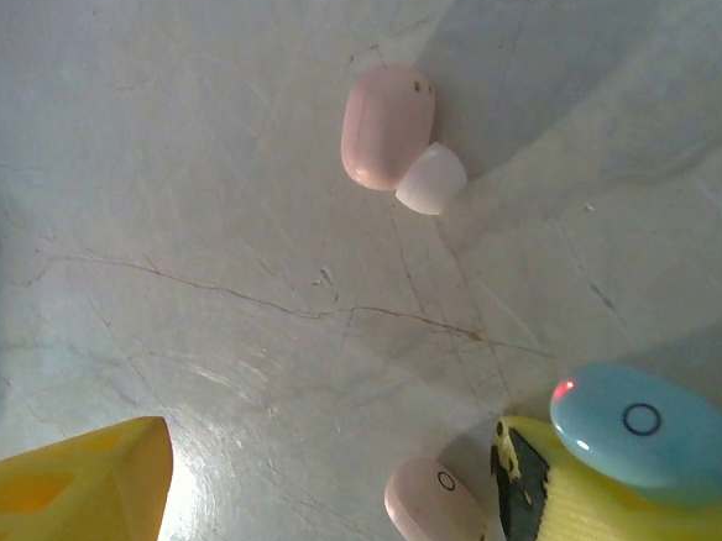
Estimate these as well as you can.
Per the wrist feed, pointing the jaws at the pale pink earbud located at 388,153 needs a move up.
Moving straight along its axis, the tool tip reaches the level of the pale pink earbud located at 388,153 after 14 mm.
The left-right offset of the pale pink earbud located at 388,153 with respect to the end effector is 9 mm to the right.
